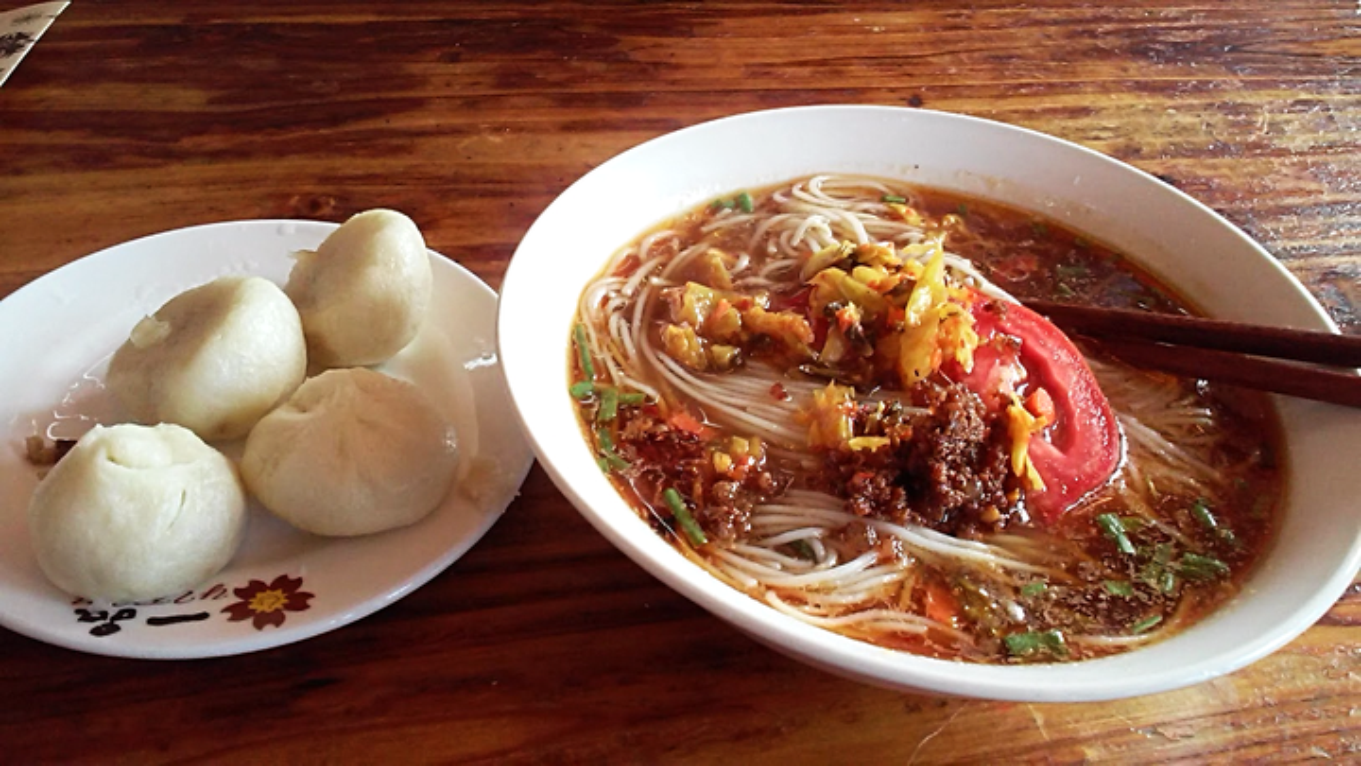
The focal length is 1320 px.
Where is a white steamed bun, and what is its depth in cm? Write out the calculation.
Pixel: (137, 513)
Edge pixels: (31, 536), (244, 492)
Size in the image = sqrt((244 - 31)**2 + (536 - 492)**2) = 217 px
True size ~ 4.8 cm
Distance from the camera = focal length * true size / size in the image = 1320 * 4.8 / 217 = 29.2 cm
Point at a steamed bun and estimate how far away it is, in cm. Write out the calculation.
Pixel: (350, 454)
Edge pixels: (241, 464), (454, 445)
Size in the image = sqrt((454 - 241)**2 + (464 - 445)**2) = 214 px
True size ~ 5.1 cm
Distance from the camera = focal length * true size / size in the image = 1320 * 5.1 / 214 = 31.5 cm
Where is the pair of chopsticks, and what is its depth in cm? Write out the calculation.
Pixel: (1222, 350)
Edge pixels: (1025, 301), (1358, 377)
Size in the image = sqrt((1358 - 1025)**2 + (377 - 301)**2) = 342 px
True size ~ 8.9 cm
Distance from the camera = focal length * true size / size in the image = 1320 * 8.9 / 342 = 34.4 cm
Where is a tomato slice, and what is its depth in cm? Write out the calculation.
Pixel: (1070, 396)
Edge pixels: (999, 301), (1091, 490)
Size in the image = sqrt((1091 - 999)**2 + (490 - 301)**2) = 210 px
True size ~ 5.4 cm
Distance from the camera = focal length * true size / size in the image = 1320 * 5.4 / 210 = 33.9 cm
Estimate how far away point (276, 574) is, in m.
0.308
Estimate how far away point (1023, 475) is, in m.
0.322
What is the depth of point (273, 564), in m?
0.311
